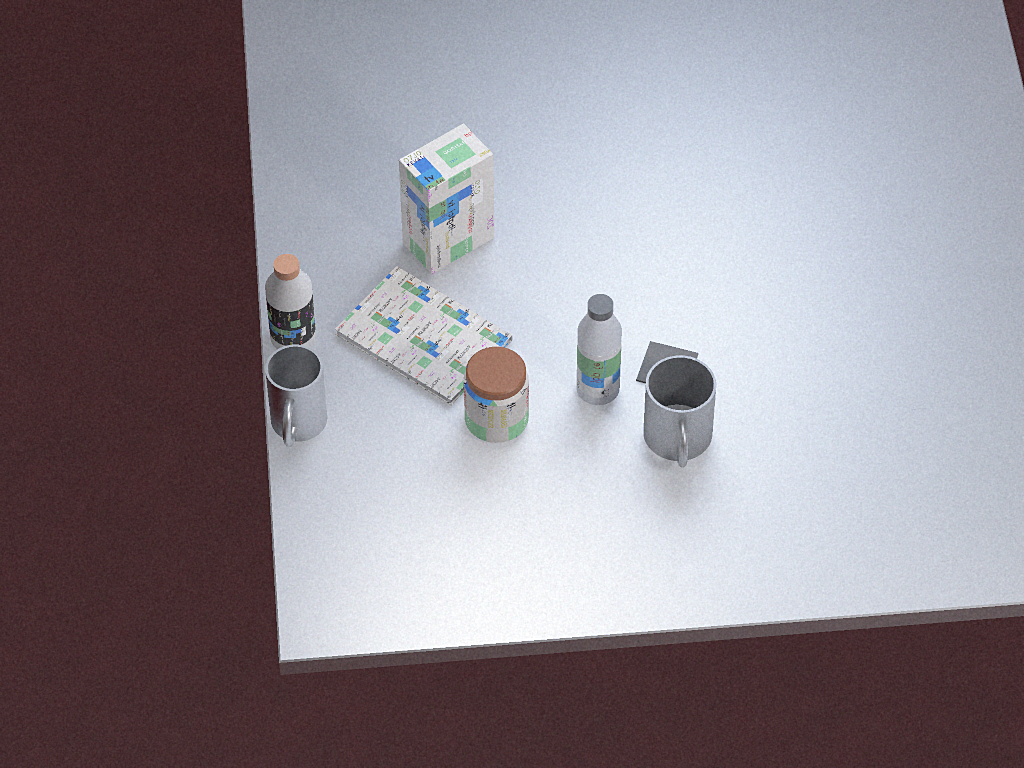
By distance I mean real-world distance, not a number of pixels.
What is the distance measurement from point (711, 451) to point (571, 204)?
0.406 m

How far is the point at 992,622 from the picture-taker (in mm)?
4777

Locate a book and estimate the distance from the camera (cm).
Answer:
(420, 333), 391.0 cm

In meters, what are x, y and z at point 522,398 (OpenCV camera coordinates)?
(0.012, 0.017, 3.777)

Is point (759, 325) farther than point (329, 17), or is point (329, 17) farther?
point (329, 17)

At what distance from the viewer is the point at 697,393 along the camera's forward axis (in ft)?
12.549

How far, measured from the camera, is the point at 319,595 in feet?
12.156

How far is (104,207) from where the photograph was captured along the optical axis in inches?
206.52

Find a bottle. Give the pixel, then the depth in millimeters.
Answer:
(290, 304), 3829 millimeters

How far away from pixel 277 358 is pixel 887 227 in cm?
78.5

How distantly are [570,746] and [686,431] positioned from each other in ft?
3.403

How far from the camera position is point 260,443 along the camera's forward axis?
4.971 m

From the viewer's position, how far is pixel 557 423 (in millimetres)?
3845

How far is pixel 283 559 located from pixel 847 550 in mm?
645

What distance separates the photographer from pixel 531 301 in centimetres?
395.2

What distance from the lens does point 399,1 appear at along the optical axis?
424.4cm

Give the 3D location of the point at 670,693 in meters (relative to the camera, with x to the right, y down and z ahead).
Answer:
(0.228, 0.446, 4.708)

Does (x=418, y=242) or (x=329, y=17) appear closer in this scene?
(x=418, y=242)
